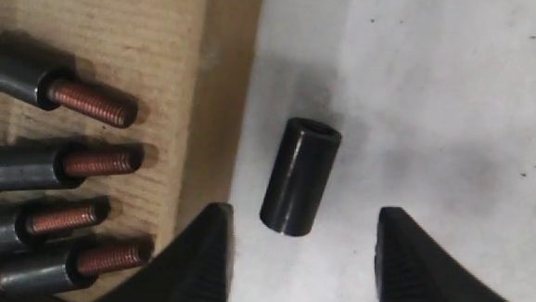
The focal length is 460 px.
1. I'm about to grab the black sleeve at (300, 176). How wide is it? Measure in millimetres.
approx. 17 millimetres
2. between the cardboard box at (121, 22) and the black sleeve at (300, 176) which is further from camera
the cardboard box
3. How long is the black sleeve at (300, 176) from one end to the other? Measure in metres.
approx. 0.036 metres
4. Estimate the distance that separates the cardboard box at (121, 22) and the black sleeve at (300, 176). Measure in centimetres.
approx. 8.7 centimetres
